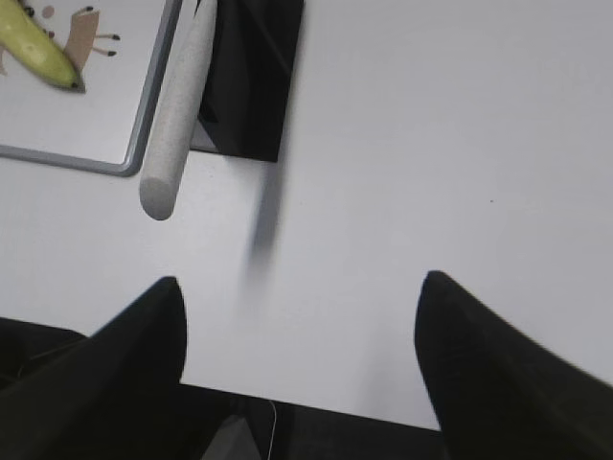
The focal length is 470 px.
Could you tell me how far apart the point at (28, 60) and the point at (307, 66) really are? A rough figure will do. 0.23 m
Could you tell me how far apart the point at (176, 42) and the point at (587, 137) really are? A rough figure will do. 0.36 m
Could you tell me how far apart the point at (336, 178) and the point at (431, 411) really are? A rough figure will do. 0.19 m
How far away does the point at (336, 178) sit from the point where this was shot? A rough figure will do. 0.39 m
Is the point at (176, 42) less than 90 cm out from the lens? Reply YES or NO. YES
